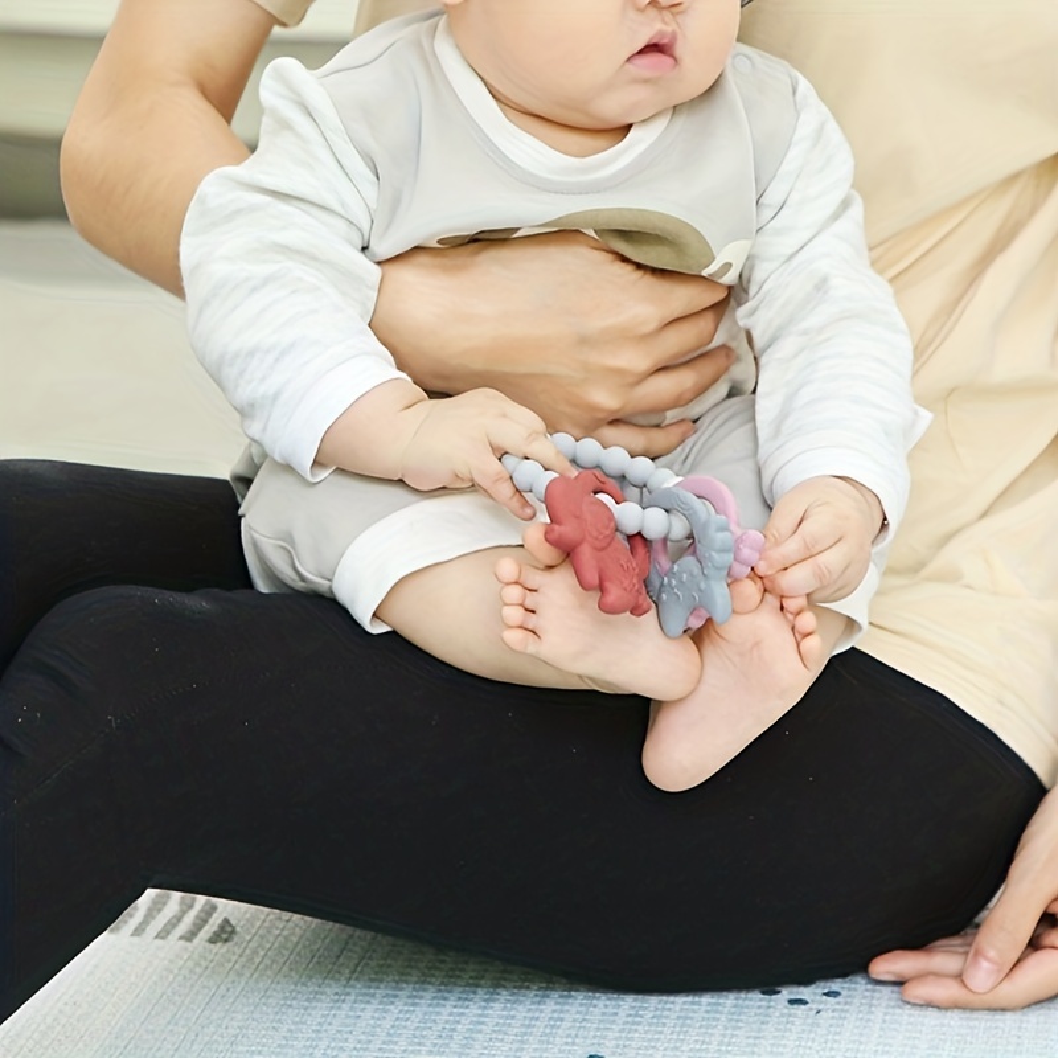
Along the camera's viewing axis, the beaded teether ring is 1086 mm out.
As the crow flies, the beaded teether ring at (x=653, y=524) to the point at (x=341, y=492) is 170 mm.
The depth of the point at (x=341, y=492) is 1175 mm.
The straight-line distance between the point at (x=355, y=400) and the point at (x=366, y=650) is 117 mm.
